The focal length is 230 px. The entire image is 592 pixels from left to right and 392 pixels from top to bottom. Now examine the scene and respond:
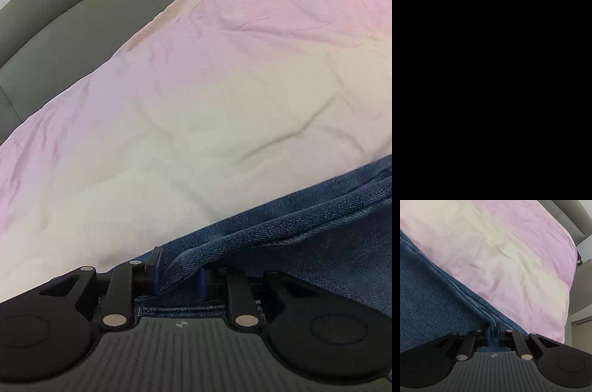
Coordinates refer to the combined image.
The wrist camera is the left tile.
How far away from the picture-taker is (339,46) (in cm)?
31.1

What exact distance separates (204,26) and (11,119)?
0.915 metres

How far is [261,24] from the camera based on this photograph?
0.408 meters

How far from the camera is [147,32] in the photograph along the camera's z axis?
58.2cm

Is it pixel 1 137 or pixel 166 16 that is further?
pixel 1 137

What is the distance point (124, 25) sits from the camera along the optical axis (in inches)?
24.60

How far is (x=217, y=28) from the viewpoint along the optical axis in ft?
1.483

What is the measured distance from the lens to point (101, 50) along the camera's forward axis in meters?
0.661

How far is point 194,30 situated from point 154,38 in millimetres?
119

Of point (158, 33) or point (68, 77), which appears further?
point (68, 77)

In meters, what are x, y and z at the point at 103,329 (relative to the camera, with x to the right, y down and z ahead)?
(-0.027, 0.040, 0.056)

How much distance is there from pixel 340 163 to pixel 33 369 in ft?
0.929

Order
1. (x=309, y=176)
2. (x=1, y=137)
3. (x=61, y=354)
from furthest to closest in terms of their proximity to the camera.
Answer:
(x=1, y=137) → (x=309, y=176) → (x=61, y=354)

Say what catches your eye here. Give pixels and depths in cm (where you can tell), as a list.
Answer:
- pants (331, 256)
- grey headboard (15, 60): 60.1 cm
- pink-and-cream bedsheet (180, 127)

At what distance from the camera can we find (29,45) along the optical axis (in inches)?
23.03

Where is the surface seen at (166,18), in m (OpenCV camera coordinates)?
(-0.087, -0.573, 0.563)

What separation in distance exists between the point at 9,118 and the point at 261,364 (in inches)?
46.66

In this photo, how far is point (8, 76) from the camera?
2.059ft
